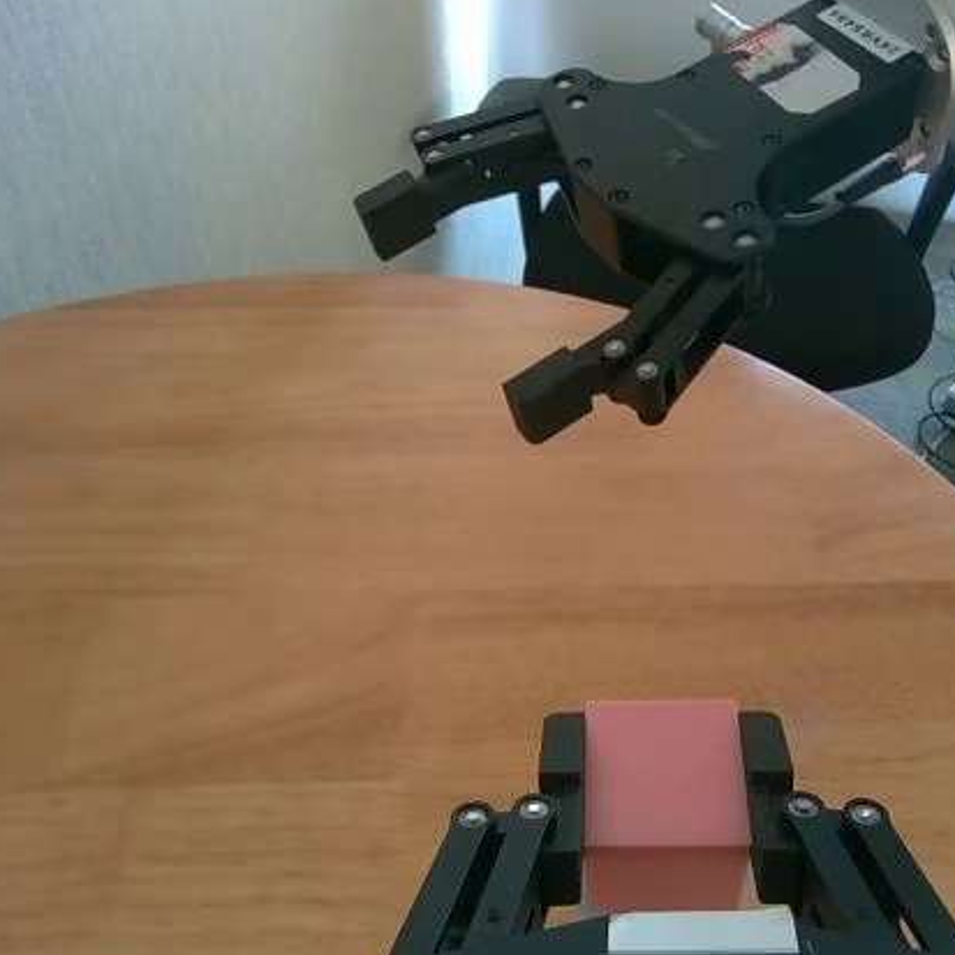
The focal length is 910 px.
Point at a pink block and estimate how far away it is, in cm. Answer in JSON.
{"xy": [667, 775], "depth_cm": 15.7}
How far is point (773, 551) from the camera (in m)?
0.347
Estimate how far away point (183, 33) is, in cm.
66.3
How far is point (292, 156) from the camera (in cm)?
84.7
